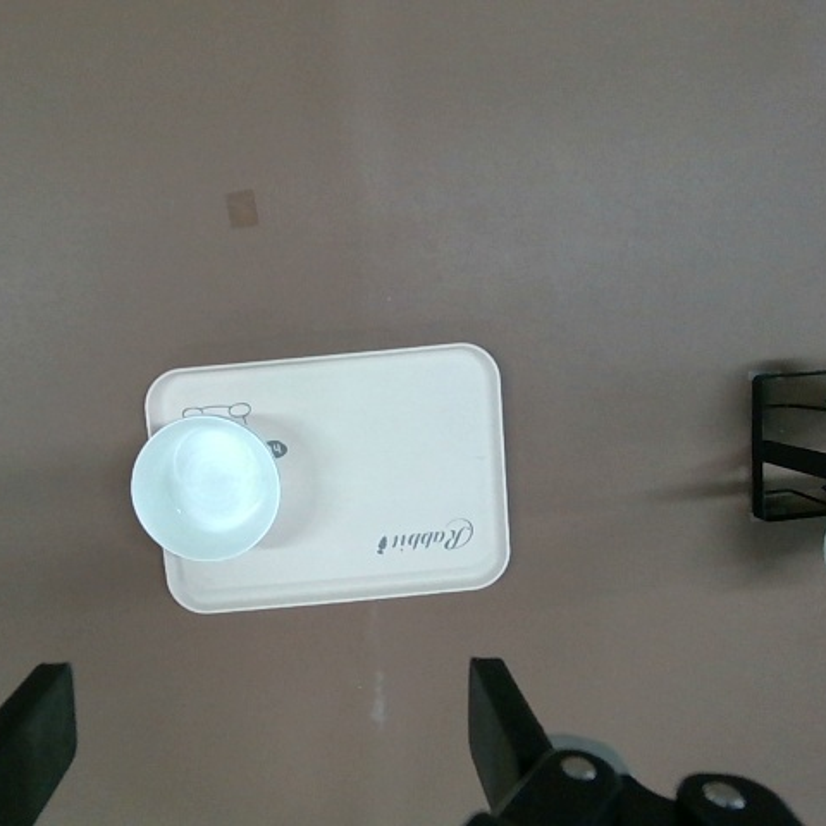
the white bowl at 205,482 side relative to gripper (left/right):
left
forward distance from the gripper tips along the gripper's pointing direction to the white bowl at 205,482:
16.1 inches
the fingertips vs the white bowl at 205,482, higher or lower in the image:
lower
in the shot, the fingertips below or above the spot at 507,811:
above
